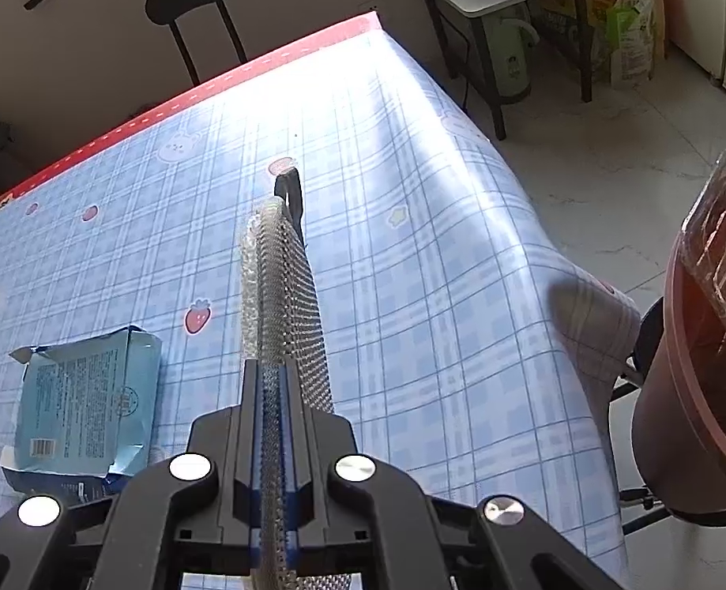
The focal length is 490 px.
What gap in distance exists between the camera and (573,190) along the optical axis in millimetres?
1172

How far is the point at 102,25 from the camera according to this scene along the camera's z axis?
109.0 centimetres

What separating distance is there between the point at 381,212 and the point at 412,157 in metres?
0.049

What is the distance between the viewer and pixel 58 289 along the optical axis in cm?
46.0

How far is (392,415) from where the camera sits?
0.273m

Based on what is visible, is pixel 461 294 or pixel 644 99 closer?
pixel 461 294

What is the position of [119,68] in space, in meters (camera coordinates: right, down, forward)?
(-0.711, -0.682, 1.212)

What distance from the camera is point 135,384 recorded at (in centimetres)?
32.0

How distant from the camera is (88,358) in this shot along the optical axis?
1.106ft

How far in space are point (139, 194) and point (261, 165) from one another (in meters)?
0.165

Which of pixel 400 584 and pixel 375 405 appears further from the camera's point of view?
pixel 375 405

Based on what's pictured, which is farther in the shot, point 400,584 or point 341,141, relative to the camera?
point 341,141

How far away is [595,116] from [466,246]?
1.257 m

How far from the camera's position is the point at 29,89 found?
1.150m

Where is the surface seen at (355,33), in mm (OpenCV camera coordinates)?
(1, -303, 512)

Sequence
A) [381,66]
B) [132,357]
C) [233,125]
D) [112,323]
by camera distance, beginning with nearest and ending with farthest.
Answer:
1. [132,357]
2. [112,323]
3. [381,66]
4. [233,125]

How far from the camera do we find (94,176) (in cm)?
56.4

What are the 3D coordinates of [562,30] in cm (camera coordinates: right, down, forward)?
(66.2, -78.2, 126.3)

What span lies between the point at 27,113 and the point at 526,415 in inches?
64.38

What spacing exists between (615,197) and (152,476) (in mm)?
1279

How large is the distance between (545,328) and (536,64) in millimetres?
1515

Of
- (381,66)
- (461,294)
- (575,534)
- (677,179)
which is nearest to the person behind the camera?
(575,534)

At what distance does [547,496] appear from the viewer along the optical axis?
0.638 ft
